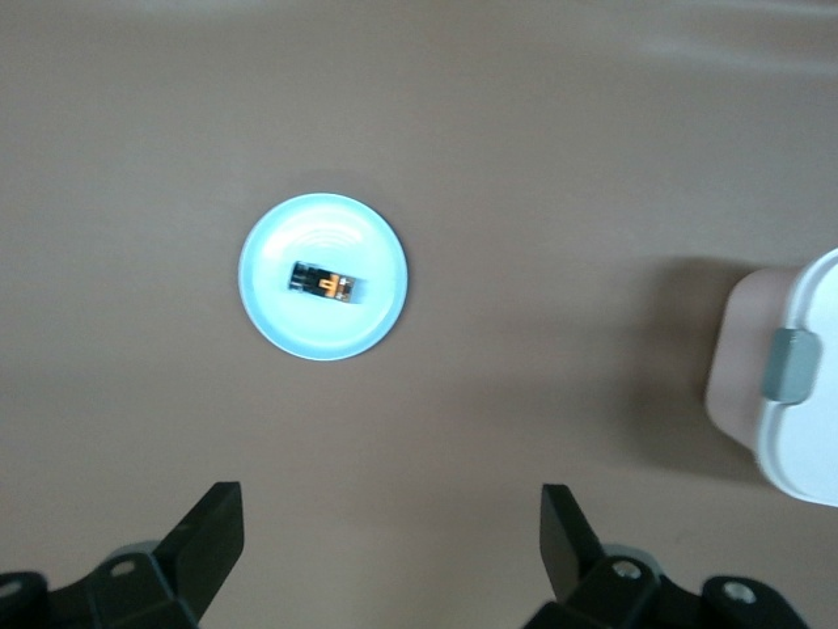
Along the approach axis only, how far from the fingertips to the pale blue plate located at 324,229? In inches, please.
16.5 inches

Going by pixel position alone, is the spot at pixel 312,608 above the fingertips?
no

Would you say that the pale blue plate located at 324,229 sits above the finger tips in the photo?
yes

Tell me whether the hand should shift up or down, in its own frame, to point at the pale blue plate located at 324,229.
up

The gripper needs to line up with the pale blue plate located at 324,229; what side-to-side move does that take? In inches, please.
4.0 inches to the left

